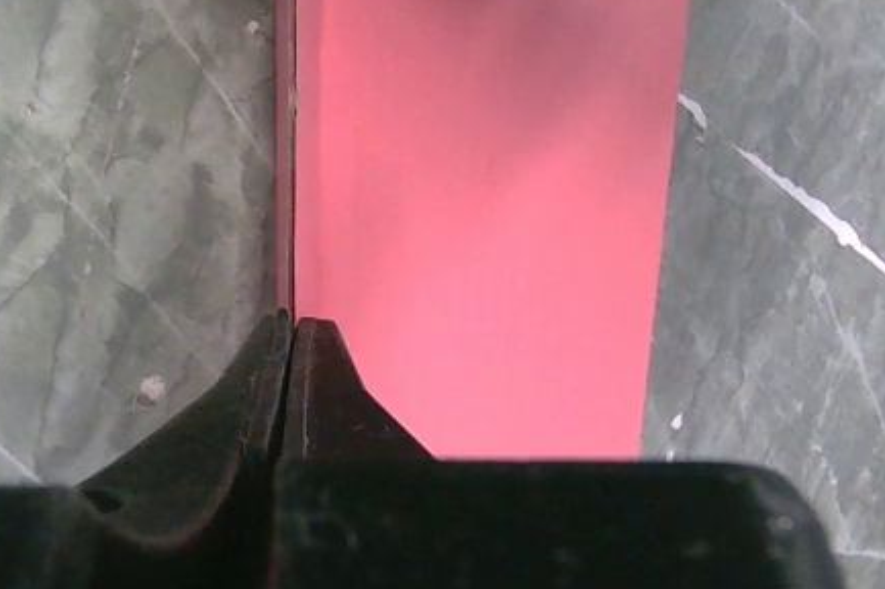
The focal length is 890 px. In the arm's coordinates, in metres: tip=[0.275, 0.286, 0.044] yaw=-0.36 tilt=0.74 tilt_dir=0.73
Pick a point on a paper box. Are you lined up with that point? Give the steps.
Paper box: pixel (477, 19)
Where the gripper would land if it went straight down: (235, 283)
Error right in the picture ≈ 0.039 m
Error up in the picture ≈ 0.052 m
Picture right, in the arm's axes = (cos(yaw), sin(yaw)) = (cos(-0.36), sin(-0.36)) = (0.936, -0.352)
Picture up, in the arm's axes = (-sin(yaw), cos(yaw)) = (0.352, 0.936)
Move = error right * picture right + error up * picture up = 0.039 * (0.936, -0.352) + 0.052 * (0.352, 0.936) = (0.055, 0.035) m
Goal = tip + move = (0.275, 0.286) + (0.055, 0.035) = (0.330, 0.321) m
Distance to move = sqrt(0.055^2 + 0.035^2) = 0.065 m
Lined up (within 0.02 m)? 0.065 >= 0.02, so no
